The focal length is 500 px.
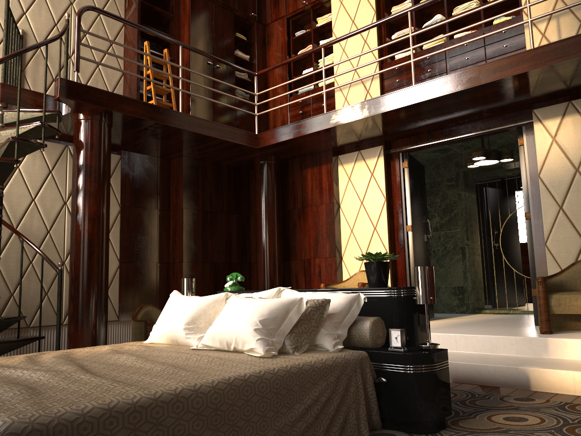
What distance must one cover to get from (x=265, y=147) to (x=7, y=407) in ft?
14.5

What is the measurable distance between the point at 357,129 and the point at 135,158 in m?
2.47

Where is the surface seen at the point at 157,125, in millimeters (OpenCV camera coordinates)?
(-1244, -862, 4704)

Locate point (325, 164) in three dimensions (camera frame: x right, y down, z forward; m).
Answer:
(0.40, -0.61, 5.75)

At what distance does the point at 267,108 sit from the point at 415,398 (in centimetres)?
501

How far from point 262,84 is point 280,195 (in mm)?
1663

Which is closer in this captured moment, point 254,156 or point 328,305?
point 328,305

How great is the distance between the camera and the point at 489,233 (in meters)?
6.45

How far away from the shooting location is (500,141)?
19.4 feet

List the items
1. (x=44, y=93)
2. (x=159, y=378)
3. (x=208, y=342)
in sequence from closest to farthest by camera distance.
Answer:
(x=159, y=378), (x=208, y=342), (x=44, y=93)

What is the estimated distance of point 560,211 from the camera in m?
4.17

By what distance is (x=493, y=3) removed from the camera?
3973 mm

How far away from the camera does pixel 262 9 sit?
267 inches

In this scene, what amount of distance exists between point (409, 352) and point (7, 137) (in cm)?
350

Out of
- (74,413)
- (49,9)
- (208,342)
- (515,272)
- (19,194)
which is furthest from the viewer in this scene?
(515,272)

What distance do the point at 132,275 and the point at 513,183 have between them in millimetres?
4694

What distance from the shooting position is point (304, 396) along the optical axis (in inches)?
78.5

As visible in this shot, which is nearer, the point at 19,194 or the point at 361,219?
the point at 19,194

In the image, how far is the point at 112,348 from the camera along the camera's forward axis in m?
2.60

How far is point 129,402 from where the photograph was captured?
4.75 ft

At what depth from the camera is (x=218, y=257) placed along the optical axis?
19.8 feet

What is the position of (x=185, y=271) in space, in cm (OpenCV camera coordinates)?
(-117, 60, 564)

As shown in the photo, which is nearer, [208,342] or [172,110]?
[208,342]
